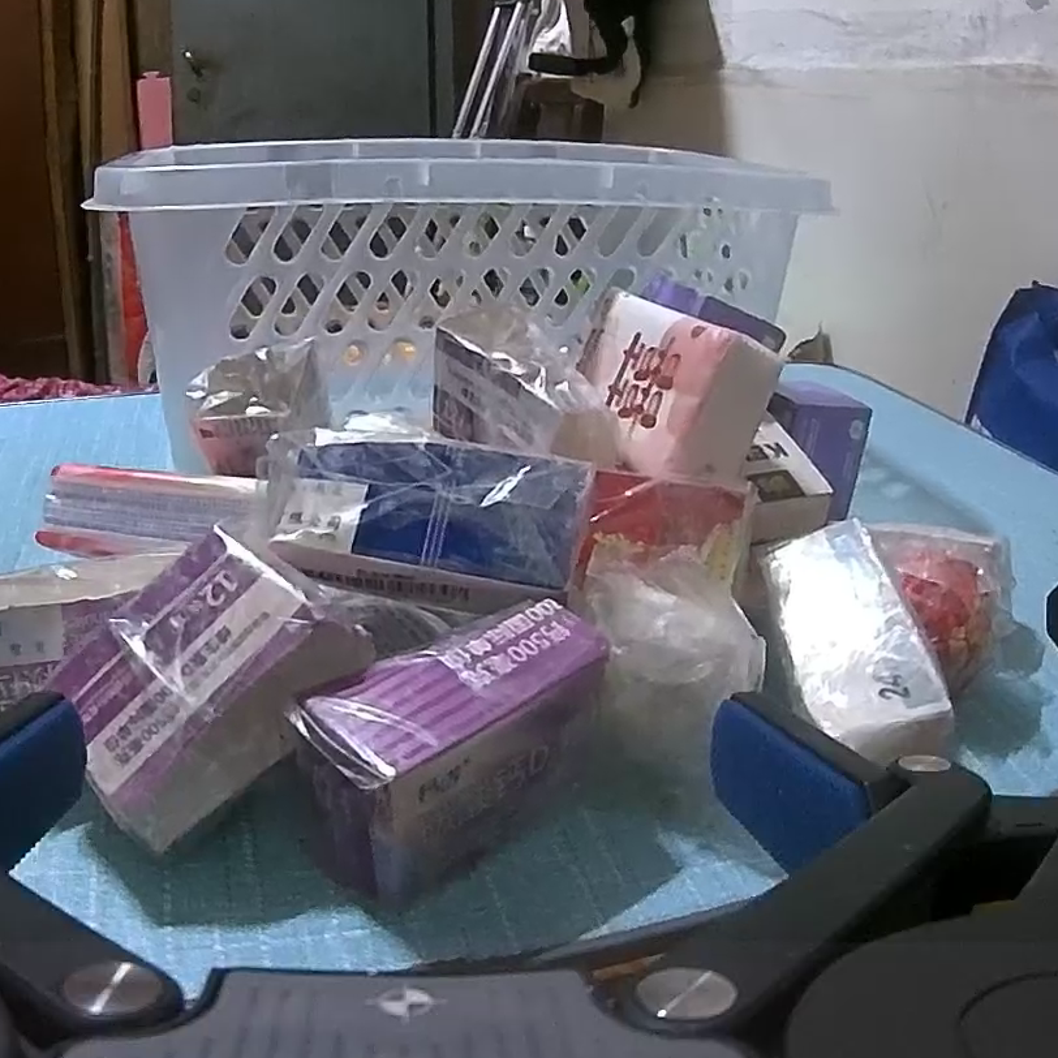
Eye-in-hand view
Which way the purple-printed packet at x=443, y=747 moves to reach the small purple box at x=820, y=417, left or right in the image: right.
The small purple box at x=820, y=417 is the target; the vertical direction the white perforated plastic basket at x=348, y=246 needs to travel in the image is down.
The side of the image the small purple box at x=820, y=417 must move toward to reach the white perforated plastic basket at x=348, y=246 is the left.
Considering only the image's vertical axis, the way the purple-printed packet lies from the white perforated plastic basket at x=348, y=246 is down.
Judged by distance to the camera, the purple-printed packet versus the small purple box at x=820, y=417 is closer.
